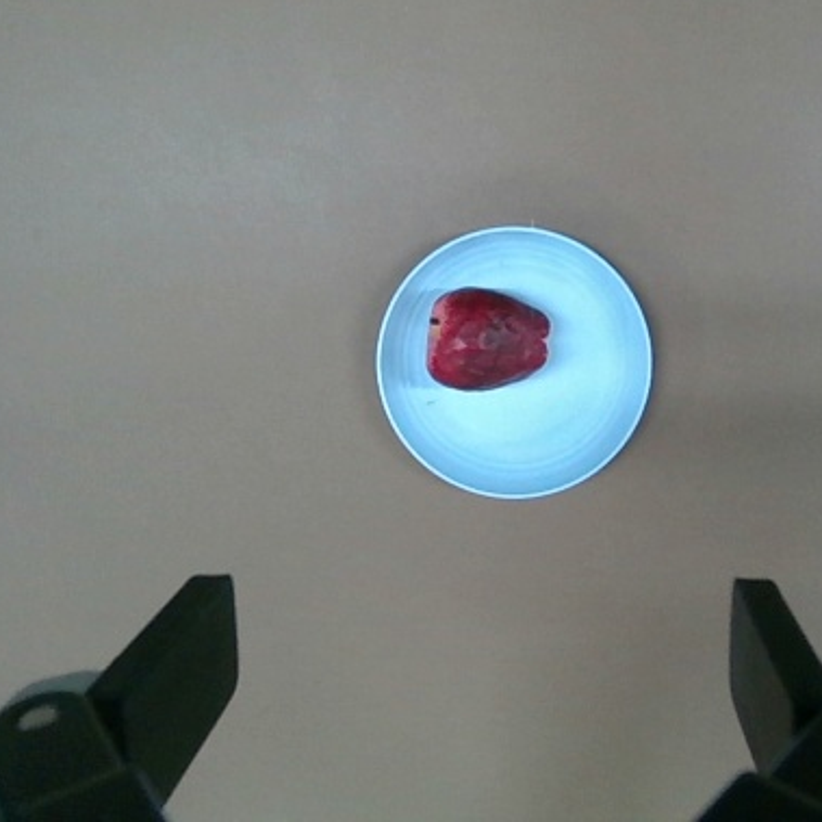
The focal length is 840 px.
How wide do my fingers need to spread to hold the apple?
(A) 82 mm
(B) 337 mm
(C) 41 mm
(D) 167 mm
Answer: A
